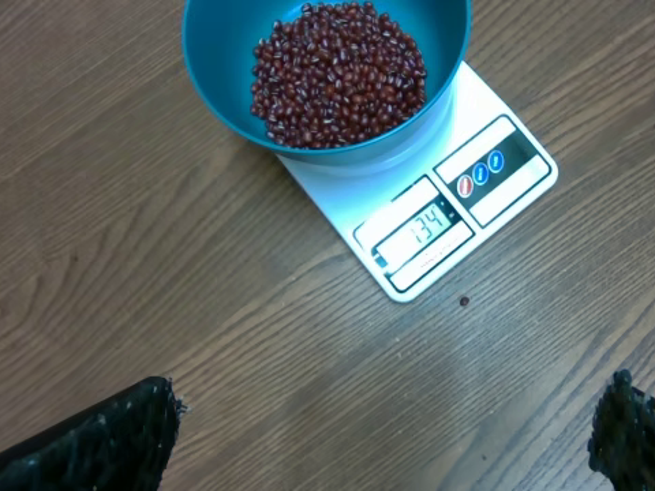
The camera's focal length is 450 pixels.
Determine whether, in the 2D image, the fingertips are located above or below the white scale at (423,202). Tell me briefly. The fingertips appear below the white scale at (423,202) in the 2D image.
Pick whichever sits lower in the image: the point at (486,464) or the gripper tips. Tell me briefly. In the image, the point at (486,464) appears lower than the gripper tips.
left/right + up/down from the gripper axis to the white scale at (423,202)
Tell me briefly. You'd move 2.1 cm right and 3.6 cm down.
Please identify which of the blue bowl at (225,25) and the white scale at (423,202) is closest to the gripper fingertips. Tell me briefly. the white scale
